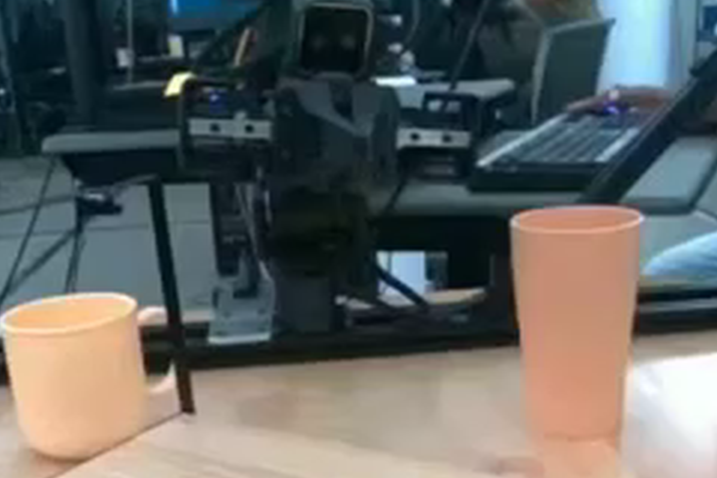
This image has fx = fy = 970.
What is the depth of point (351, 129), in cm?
53.1
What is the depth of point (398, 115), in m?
0.574
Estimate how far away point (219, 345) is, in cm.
76.6
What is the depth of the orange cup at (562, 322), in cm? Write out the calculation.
Real span ≈ 6.4 cm
Edges: (521, 322), (631, 322)
Apparent span = 631 - 521 = 110 px
Distance from the camera = focal length × real span / apparent span = 970 × 6.4 / 110 = 56.4 cm
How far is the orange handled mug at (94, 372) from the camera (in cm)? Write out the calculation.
Real span ≈ 7.9 cm
Edges: (13, 387), (143, 364)
Apparent span = √((143 - 13)² + (387 - 364)²) = 132 px
Distance from the camera = focal length × real span / apparent span = 970 × 7.9 / 132 = 58.1 cm
